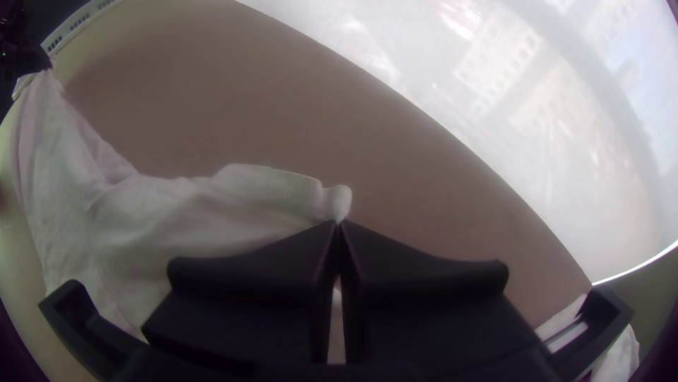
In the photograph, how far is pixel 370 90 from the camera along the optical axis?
258 mm

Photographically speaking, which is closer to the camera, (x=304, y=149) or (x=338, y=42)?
(x=304, y=149)

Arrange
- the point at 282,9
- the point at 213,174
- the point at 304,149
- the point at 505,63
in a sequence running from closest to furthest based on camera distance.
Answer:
the point at 213,174
the point at 304,149
the point at 505,63
the point at 282,9

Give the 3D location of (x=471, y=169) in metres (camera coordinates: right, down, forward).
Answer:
(0.141, 0.008, 0.234)

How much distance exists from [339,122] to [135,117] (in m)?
0.221

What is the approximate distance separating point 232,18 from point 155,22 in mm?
158

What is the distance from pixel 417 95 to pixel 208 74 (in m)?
0.255

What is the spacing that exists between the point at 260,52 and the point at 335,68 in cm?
9.4

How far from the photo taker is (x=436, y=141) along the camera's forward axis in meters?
0.242

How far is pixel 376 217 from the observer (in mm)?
189

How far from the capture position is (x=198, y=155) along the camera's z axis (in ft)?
0.605

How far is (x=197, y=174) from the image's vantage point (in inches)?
6.90

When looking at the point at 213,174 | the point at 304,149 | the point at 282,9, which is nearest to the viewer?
the point at 213,174

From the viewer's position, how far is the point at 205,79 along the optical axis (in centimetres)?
22.6

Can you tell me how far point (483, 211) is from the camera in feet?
0.695

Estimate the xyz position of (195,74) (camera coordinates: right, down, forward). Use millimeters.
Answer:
(-163, -99, 227)

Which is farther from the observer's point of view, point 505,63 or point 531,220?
point 505,63

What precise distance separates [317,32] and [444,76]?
7.39 inches

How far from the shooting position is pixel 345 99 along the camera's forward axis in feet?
0.801

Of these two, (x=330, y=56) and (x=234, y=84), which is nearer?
(x=234, y=84)

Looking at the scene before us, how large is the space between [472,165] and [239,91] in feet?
0.848

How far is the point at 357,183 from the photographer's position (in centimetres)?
20.1

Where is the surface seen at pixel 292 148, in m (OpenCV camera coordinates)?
(-0.041, -0.011, 0.205)
